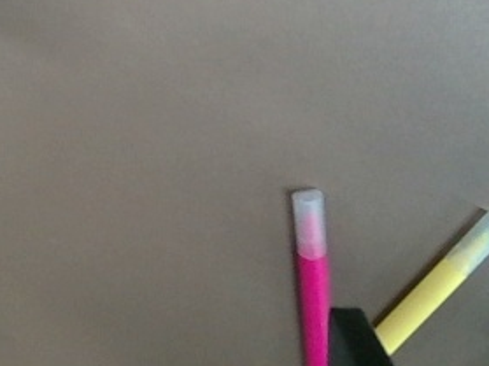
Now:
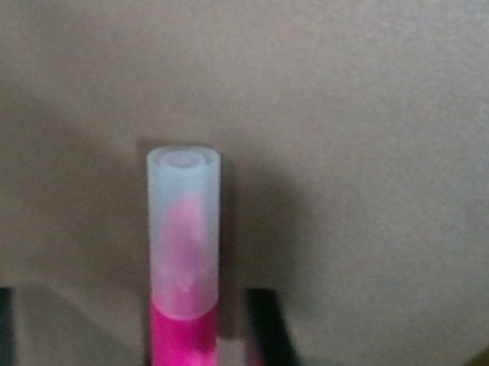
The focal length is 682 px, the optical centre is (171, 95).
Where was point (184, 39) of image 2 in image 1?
[308, 149]
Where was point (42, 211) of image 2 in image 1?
[254, 223]
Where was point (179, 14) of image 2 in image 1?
[305, 140]
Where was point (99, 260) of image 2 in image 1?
[279, 239]
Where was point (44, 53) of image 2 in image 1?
[252, 162]
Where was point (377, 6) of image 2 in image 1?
[381, 126]
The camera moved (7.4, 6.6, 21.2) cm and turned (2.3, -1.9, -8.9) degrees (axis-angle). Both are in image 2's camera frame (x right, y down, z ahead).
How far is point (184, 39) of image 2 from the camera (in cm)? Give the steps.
In image 1: (308, 149)
Lens distortion: small
Corrected for the turn = (308, 149) rotated by (-2.3, 1.9, 8.9) degrees = (320, 200)
Parallax in y = 200 − 39 = 161 px
Pixels from centre = 200 − 95 = 105 px
Depth = (focal length × move down − pixels from centre × move ahead) ÷ parallax = (682 × 6.6 − 105 × 21.2) ÷ 161 = (4501.2 − 2226) ÷ 161 = 2275.2 ÷ 161 = 14.1 cm
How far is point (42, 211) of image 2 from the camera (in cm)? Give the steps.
In image 1: (254, 223)
Lens distortion: small
Corrected for the turn = (254, 223) rotated by (-2.3, 1.9, 8.9) degrees = (255, 265)
Parallax in x = 255 − 42 = 213 px
Pixels from centre = 255 − 171 = 84 px
Depth = (focal length × move right − pixels from centre × move ahead) ÷ parallax = (682 × 7.4 − 84 × 21.2) ÷ 213 = (5046.8 − 1780.8) ÷ 213 = 3266 ÷ 213 = 15.3 cm
